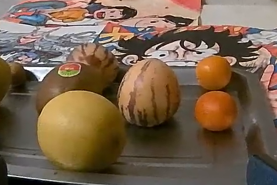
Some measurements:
Could you tell me the width of the yellow round fruit at 81,130?
[A] 0.035 m
[B] 0.059 m
[C] 0.021 m
-> B
